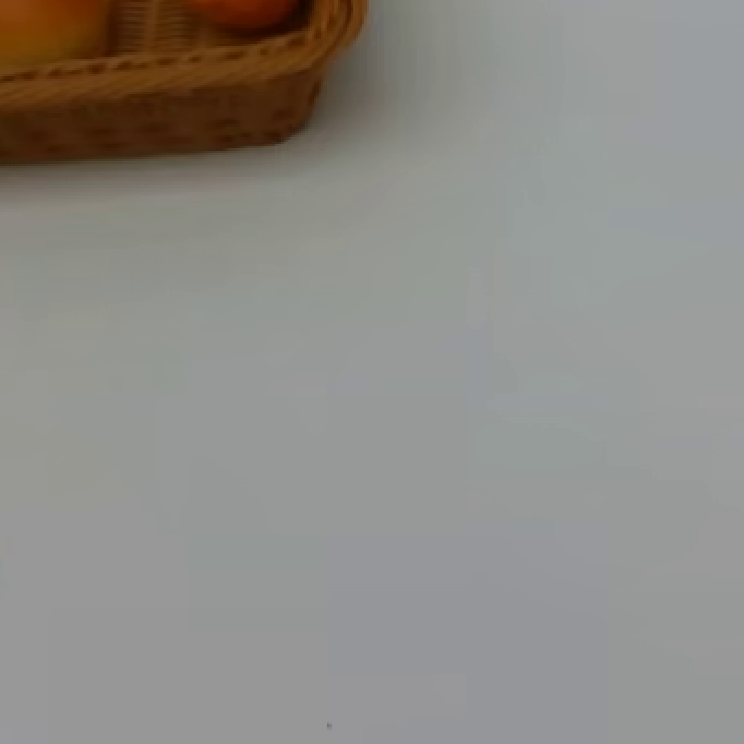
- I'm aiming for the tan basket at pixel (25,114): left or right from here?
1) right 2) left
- 2
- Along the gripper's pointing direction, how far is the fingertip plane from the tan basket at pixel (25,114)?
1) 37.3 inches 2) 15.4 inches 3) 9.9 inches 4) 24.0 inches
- 2
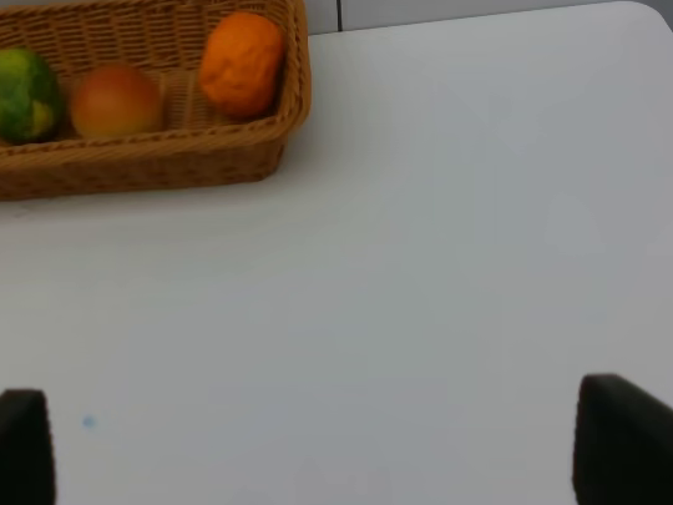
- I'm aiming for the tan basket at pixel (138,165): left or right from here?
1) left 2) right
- 1
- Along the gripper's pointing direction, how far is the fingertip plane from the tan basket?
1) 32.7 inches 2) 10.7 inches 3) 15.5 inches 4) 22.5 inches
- 3
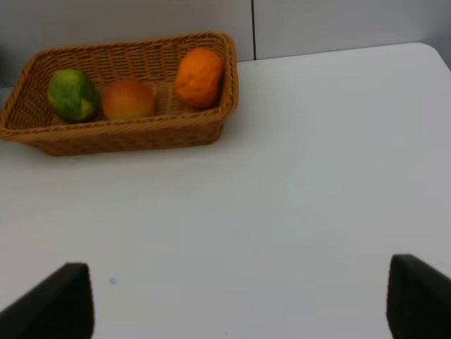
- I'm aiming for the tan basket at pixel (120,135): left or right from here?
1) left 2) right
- 1
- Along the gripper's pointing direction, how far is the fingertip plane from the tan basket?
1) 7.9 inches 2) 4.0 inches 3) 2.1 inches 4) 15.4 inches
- 4
